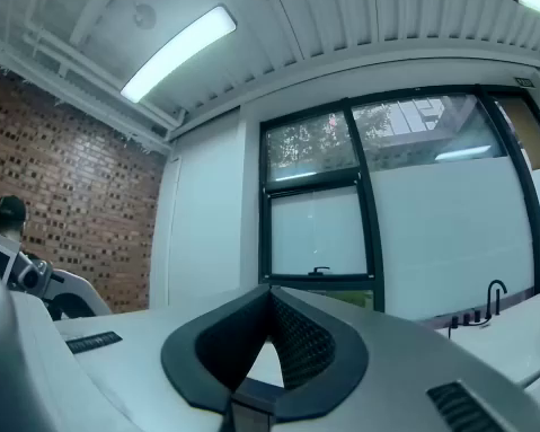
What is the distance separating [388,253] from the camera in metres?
1.328

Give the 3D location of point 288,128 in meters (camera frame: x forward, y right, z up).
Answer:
(1.977, 0.228, 1.100)

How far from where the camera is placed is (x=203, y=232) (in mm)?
1762

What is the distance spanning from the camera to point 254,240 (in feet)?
5.554

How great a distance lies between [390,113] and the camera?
4.880 feet

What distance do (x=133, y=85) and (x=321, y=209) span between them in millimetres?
2273

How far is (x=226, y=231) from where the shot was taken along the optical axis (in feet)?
5.311

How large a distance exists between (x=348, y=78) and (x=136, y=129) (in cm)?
282.8

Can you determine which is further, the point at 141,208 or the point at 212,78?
the point at 141,208

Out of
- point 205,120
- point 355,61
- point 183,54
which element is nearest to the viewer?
point 183,54

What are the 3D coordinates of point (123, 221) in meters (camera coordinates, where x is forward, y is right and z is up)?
(1.904, -1.968, -0.110)

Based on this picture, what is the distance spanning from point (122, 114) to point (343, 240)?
3.194 metres

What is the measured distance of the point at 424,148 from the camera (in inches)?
51.13

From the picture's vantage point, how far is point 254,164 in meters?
1.850

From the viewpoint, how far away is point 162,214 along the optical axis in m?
2.228

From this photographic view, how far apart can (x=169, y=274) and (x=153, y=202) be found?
113.6 centimetres

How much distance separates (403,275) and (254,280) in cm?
134.7

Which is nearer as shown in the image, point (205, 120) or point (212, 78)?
point (212, 78)

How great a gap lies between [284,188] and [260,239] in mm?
584

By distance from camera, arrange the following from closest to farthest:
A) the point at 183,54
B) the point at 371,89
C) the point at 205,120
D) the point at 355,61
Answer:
1. the point at 183,54
2. the point at 355,61
3. the point at 371,89
4. the point at 205,120

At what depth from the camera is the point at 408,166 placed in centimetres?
135.7

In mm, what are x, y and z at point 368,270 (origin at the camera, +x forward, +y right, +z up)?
(1352, 846, -480)

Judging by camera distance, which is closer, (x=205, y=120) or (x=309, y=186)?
(x=309, y=186)
